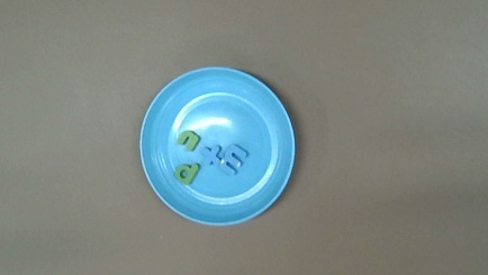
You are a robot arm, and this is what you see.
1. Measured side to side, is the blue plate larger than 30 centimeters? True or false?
false
